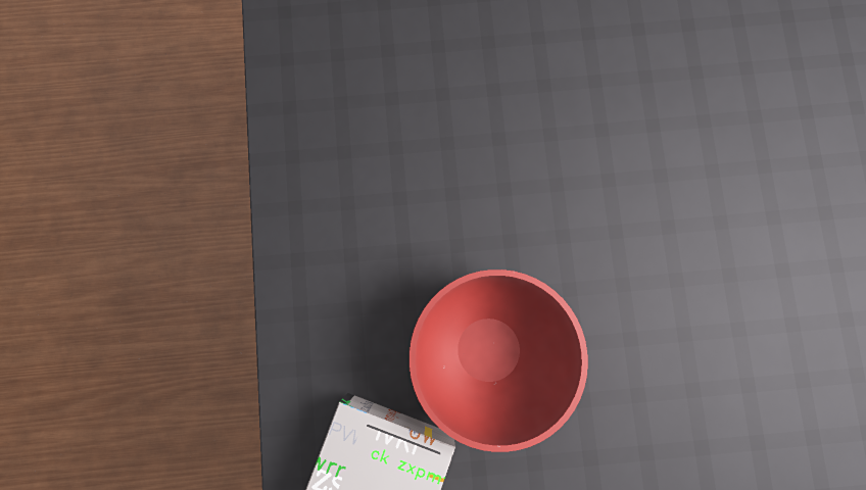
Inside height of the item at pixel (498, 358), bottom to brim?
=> 61mm
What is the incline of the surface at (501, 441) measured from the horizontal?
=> 84 degrees
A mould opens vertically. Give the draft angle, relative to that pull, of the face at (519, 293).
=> 29 degrees
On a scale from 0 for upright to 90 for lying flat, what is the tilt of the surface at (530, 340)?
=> 51 degrees
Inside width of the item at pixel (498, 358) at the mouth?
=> 120mm
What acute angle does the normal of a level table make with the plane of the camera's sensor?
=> 83 degrees
